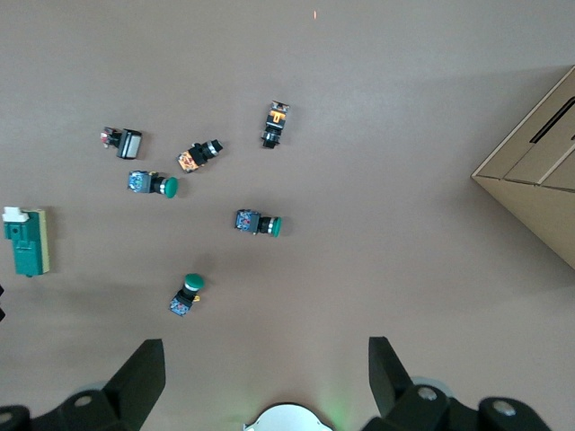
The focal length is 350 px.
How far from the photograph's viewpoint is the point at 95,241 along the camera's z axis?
2.157 feet

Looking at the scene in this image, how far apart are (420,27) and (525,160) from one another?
0.891 feet

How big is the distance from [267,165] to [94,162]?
31.4 cm

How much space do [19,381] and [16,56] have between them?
2.107 ft

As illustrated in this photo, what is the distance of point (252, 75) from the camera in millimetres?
590

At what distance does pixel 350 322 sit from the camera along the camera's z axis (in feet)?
2.224

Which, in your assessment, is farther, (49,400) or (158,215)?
(49,400)

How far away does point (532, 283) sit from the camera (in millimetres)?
653

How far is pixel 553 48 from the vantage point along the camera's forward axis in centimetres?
56.9

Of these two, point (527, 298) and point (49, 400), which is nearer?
point (527, 298)

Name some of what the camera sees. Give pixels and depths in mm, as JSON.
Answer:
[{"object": "load switch", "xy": [27, 242], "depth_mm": 622}]

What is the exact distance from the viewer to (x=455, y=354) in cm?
68.6

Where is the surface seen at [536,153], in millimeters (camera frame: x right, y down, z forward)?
(354, -92, 493)

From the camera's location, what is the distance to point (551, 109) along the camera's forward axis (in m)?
0.541

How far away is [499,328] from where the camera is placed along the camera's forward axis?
0.673 m

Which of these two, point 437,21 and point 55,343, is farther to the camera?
point 55,343

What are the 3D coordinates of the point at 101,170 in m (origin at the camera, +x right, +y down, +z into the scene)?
(-0.341, -0.085, 0.629)

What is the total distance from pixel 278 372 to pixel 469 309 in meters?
0.397
